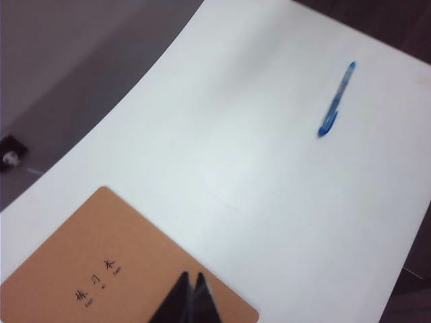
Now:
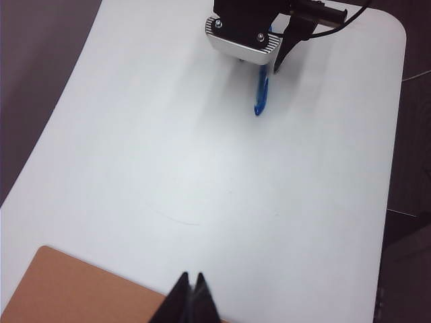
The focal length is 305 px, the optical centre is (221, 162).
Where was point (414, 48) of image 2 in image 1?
out of view
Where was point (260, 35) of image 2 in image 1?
moved
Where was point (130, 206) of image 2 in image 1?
[185, 177]
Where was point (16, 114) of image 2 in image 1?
[91, 68]
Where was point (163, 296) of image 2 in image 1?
[193, 260]
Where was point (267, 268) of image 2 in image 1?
[288, 268]
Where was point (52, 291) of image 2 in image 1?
[102, 224]
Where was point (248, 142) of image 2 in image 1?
[302, 156]
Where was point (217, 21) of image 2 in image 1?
moved
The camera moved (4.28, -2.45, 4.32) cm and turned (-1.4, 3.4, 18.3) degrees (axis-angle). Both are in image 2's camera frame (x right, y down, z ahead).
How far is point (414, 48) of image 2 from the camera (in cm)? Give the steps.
Match in image 1: out of view, so can't triangulate
Depth ≈ 131.9 cm
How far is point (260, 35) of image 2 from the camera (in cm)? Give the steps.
Match in image 1: it moved, so can't triangulate
Depth ≈ 29.6 cm
